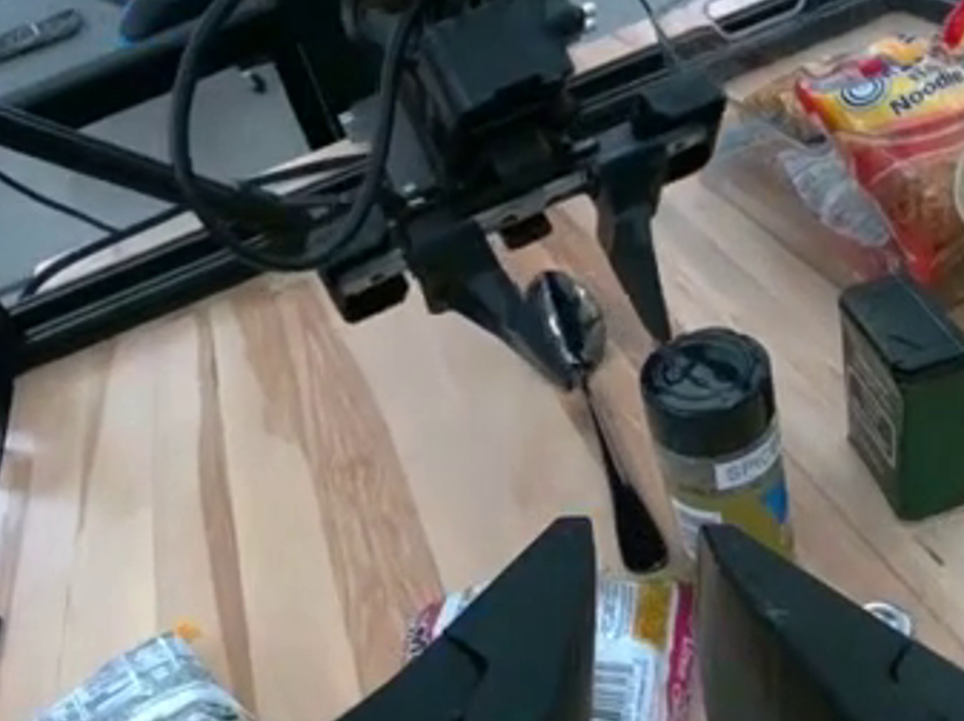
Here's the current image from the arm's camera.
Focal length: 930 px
the silver spoon near (633, 525) → the black lid near (710, 401) length (meters):
0.120
estimated width of the black lid near (710, 401) (meters):
0.041
larger camera distance the silver spoon or the black lid near (710, 401):
silver spoon
